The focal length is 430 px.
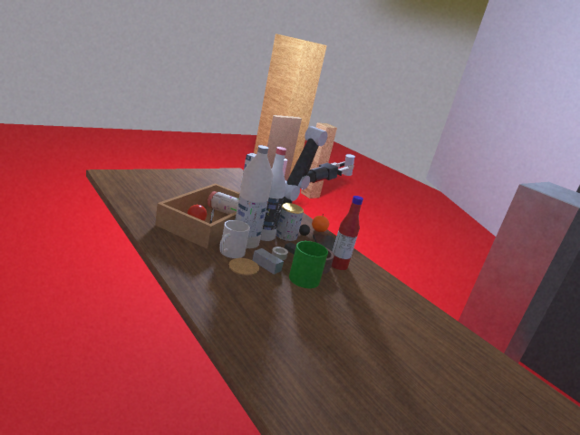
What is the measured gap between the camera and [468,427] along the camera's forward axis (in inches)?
32.74

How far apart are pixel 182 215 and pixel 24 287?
62.28 inches

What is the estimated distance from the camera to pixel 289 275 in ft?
3.94

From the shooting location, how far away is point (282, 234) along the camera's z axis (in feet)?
4.59

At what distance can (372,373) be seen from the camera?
2.997 ft

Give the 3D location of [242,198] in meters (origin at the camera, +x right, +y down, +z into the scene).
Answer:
(-0.141, -0.055, 1.257)

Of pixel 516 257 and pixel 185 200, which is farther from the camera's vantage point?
pixel 516 257

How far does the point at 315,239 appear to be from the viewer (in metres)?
1.45

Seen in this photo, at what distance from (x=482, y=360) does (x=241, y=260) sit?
2.221 ft

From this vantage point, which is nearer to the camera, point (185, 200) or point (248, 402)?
point (248, 402)

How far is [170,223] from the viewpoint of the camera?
1.29m

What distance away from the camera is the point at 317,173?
64.13 inches

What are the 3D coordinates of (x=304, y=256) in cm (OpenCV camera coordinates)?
(4.0, 10.5, 113.7)

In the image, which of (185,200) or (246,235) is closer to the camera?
(246,235)

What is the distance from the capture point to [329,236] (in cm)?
150.1

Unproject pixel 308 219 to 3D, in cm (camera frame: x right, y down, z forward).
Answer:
(7.1, 0.9, 161.8)

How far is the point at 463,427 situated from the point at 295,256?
55.3 cm

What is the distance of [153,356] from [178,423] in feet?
1.32

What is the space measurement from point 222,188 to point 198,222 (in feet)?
1.02

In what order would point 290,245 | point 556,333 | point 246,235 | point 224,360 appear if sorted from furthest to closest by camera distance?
point 556,333, point 290,245, point 246,235, point 224,360

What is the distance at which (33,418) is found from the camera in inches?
64.38

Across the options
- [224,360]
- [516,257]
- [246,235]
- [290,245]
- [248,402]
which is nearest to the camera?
[248,402]

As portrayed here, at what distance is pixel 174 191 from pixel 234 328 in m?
0.79
